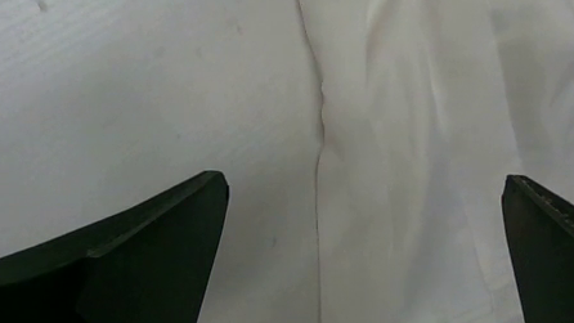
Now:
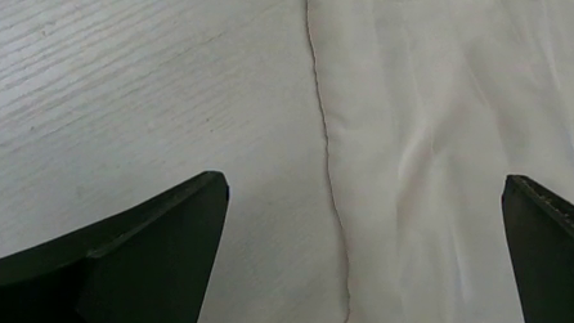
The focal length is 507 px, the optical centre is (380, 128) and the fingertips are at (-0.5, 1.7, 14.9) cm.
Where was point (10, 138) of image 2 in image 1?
out of view
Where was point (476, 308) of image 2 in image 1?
[455, 140]
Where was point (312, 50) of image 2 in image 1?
out of view
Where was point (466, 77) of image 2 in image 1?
out of view
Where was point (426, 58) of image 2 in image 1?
out of view
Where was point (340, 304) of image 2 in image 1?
[313, 132]
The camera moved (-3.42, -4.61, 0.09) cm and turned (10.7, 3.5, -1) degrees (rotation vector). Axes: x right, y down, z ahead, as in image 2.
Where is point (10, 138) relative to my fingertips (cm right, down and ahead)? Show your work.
Match in image 1: out of view, so can't triangulate
Depth by eye ≈ 21.6 cm
Right of the camera ≈ -16.0 cm
Down from the camera ≈ 0.4 cm
Offset = (right, down, depth) - fingertips = (-16.0, 0.4, 21.6) - (-0.5, 1.7, 14.9) = (-15.5, -1.3, 6.7) cm
Between the fingers? no
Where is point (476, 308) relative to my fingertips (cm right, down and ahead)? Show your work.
Match in image 1: (455, 140)
Lens distortion: small
With the camera's turn undone = (455, 140) rotated by (-10.7, -3.5, 1) degrees = (424, 237)
Shift in y = 237 - 308 = -71 px
Pixels from centre = 237 - 128 = 109 px
Depth = (focal length * move down - pixels from centre * move ahead) / shift = (507 * (-4.61) - 109 * 0.09) / (-71) = (-2337.27 - 9.81) / (-71) = -2347.08 / (-71) = 33.1 cm
Right of the camera = (x - centre x) * depth / focal length = (476 - 380) * 33.1 / 507 = 6.3 cm
Down from the camera = (y - centre y) * depth / focal length = (308 - 128) * 33.1 / 507 = 11.8 cm
Offset = (right, down, depth) - fingertips = (6.3, 11.8, 33.1) - (-0.5, 1.7, 14.9) = (6.8, 10.1, 18.2) cm
Between the fingers? no
